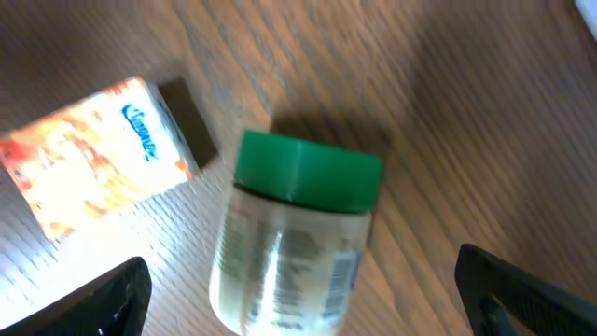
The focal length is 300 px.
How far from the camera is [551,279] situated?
208 millimetres

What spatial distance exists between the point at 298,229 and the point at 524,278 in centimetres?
7.1

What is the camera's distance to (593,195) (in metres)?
0.203

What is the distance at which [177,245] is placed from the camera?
175 millimetres

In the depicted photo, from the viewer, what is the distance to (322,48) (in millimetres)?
170

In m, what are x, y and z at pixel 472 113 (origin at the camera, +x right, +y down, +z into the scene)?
(0.109, -0.033, 0.185)

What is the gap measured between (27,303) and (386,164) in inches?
8.71

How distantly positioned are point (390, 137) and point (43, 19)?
0.196 metres

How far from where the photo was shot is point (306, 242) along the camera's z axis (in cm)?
11.7

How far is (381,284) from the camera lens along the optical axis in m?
0.193

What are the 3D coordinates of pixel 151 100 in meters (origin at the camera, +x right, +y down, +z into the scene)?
(-0.067, -0.031, 0.141)

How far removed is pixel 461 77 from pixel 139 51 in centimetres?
18.4

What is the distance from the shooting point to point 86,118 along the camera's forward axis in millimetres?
133

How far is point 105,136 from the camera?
5.31 inches

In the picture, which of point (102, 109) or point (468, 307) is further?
point (102, 109)

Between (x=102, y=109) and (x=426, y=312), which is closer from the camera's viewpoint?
(x=102, y=109)

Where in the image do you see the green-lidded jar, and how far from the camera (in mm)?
[298, 177], 119 mm

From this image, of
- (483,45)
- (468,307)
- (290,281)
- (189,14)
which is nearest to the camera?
(468,307)
